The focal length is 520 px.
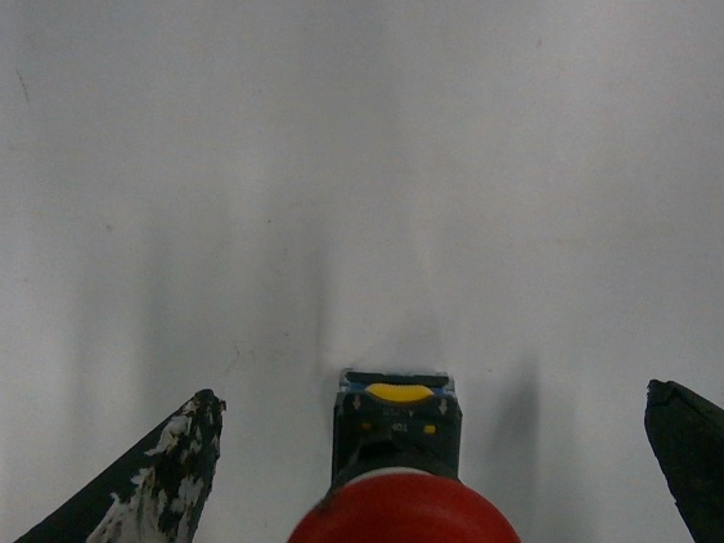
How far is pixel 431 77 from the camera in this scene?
0.449ft

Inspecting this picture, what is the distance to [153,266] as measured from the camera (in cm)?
14.1

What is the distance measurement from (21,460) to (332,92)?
13.0 centimetres

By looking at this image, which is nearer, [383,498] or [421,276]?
[383,498]

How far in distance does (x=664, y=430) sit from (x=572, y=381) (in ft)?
0.129

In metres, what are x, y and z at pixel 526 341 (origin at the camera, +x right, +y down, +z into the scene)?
(0.044, 0.019, 0.134)

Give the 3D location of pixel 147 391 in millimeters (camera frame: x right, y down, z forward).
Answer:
(-58, 32, 141)

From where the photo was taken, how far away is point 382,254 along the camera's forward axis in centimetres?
13.7

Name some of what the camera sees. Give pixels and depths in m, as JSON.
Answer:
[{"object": "red button", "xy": [401, 541], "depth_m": 0.069}]

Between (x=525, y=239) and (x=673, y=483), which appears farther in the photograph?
(x=525, y=239)

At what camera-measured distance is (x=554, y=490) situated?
0.133 meters

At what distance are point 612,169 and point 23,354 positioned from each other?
0.542 feet

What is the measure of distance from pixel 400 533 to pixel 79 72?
5.55 inches

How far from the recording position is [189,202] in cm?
14.1

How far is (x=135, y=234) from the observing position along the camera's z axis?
0.142m

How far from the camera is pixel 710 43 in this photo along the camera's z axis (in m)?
0.133

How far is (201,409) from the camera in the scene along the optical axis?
0.090 m
